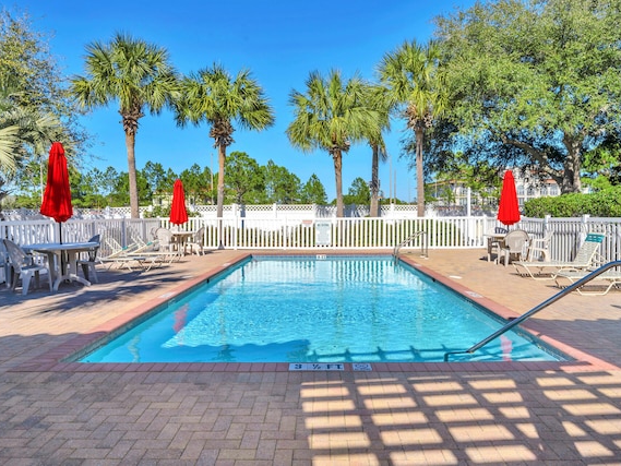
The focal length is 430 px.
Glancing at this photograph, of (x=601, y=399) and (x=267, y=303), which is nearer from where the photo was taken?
(x=601, y=399)

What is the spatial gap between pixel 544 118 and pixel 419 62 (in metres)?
5.08

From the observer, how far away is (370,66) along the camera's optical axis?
18230 mm

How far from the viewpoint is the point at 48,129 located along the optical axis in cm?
1142

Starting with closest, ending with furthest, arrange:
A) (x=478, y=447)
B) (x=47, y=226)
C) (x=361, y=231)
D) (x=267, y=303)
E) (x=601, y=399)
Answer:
(x=478, y=447) < (x=601, y=399) < (x=267, y=303) < (x=47, y=226) < (x=361, y=231)

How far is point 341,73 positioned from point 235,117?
15.9 feet

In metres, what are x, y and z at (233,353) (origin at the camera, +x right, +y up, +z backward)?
(-0.87, -1.35, -4.91)

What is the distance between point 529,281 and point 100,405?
7522 millimetres

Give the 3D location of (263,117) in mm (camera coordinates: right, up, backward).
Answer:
(-2009, 4976, -18751)

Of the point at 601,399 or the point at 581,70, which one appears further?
the point at 581,70

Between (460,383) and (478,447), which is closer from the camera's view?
(478,447)

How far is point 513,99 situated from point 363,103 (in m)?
5.85

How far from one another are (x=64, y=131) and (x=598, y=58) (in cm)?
2003

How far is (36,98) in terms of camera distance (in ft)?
53.8

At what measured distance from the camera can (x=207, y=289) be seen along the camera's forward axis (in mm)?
8742

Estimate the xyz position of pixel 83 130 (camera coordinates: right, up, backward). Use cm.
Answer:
(-935, 423, -1815)

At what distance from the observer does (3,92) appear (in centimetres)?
985

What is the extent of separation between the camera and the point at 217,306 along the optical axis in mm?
7380

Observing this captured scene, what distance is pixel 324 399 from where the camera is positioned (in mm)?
2920

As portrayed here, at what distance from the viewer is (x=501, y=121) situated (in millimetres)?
16531

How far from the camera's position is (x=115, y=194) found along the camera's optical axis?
162 ft

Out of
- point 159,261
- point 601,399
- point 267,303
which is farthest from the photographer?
point 159,261

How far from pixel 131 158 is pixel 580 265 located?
13.9 m
